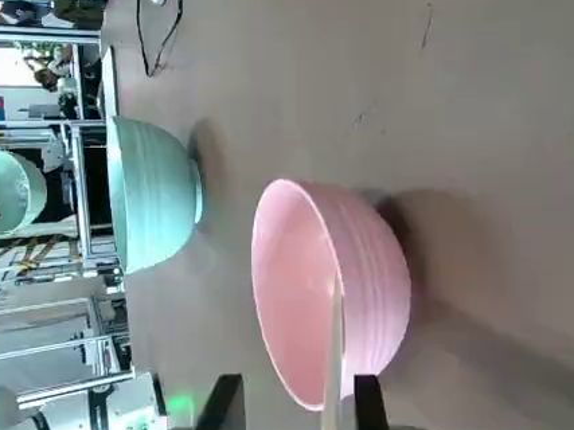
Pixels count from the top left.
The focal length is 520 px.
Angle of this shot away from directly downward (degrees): 68
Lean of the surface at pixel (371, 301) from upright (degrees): 18
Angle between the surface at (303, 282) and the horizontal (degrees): 64
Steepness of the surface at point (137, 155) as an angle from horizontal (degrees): 74
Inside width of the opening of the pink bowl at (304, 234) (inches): 4
